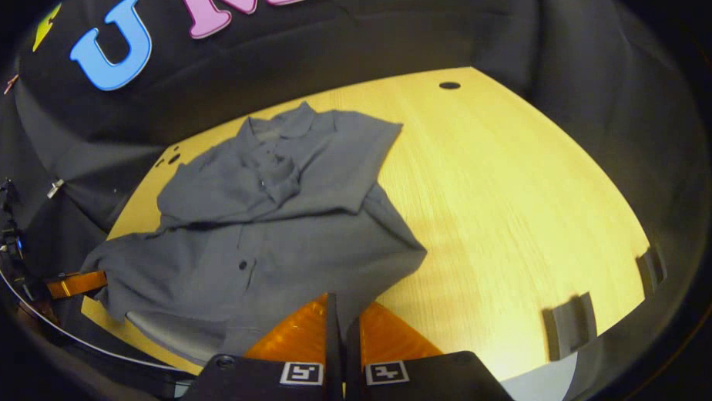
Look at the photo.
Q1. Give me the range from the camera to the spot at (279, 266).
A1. 27.8 centimetres.

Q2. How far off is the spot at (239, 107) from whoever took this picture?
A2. 64.0 centimetres.

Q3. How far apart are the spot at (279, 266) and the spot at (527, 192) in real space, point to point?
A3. 33.5 centimetres.

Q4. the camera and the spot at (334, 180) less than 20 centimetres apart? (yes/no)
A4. No.

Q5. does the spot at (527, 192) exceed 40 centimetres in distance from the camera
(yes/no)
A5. No.

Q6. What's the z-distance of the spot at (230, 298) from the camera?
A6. 25.1 centimetres.

